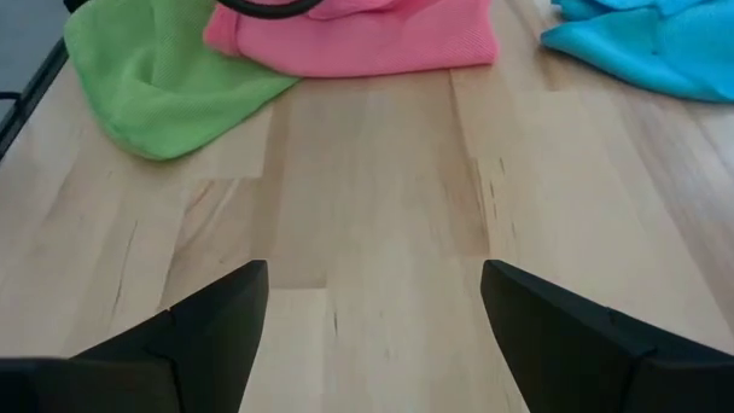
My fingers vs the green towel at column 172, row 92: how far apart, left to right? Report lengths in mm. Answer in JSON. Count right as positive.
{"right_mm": -140}
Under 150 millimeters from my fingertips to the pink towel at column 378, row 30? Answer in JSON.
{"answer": false}
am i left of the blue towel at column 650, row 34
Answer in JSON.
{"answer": true}
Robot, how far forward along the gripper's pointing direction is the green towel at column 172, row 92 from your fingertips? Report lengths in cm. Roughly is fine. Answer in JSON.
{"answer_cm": 21}
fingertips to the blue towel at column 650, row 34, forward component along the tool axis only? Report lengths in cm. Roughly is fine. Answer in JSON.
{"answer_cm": 23}
